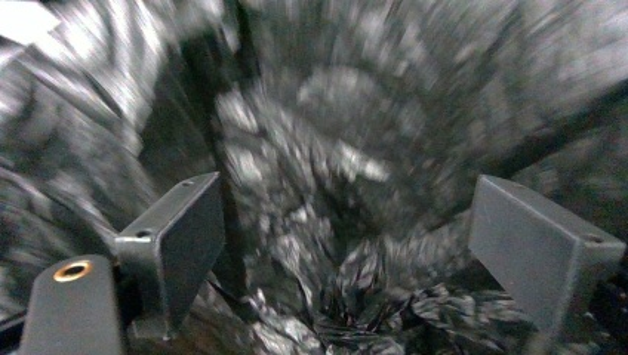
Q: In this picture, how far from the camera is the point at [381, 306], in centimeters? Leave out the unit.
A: 31
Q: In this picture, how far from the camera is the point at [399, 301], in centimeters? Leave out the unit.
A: 31
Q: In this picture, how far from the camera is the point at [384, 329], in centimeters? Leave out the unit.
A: 30
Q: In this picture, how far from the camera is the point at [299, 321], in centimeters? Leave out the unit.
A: 31
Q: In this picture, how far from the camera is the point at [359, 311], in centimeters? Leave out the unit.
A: 31
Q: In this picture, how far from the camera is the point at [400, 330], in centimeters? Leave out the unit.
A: 30
